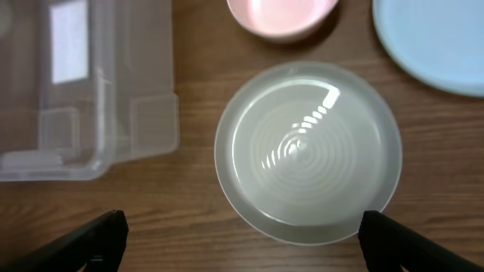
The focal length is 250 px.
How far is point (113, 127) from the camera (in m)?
0.184
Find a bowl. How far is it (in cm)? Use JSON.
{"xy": [283, 21], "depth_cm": 28.0}
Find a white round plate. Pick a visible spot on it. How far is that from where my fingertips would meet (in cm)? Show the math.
Where the fingertips would meet: pixel (239, 225), depth ≈ 9.5 cm
White round plate: pixel (308, 146), depth ≈ 26.5 cm
Ahead = object depth - fingertip depth = 26.5 - 9.5 = 17.0 cm
Right of the fingertips ≈ 7.4 cm
Down from the fingertips ≈ -2.3 cm
Total distance = √(ahead² + right² + down²) = √(17.0² + 7.4² + (-2.3)²) = 18.7 cm
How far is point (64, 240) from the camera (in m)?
0.068
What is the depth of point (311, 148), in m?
0.264
